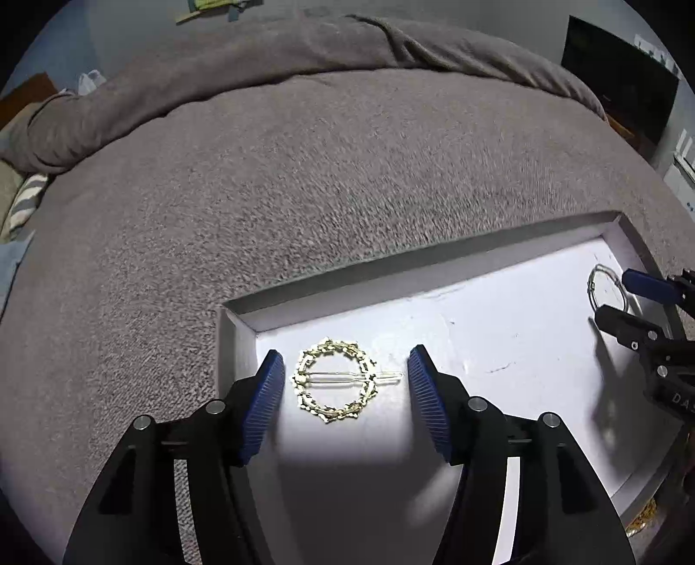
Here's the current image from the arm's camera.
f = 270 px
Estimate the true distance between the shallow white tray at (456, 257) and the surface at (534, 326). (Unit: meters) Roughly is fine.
0.07 m
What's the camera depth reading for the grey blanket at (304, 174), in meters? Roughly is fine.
0.21 m
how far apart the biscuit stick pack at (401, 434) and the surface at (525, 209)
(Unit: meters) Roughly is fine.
not in view
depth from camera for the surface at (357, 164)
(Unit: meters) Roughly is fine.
0.21 m
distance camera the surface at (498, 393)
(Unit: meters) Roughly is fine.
0.11 m
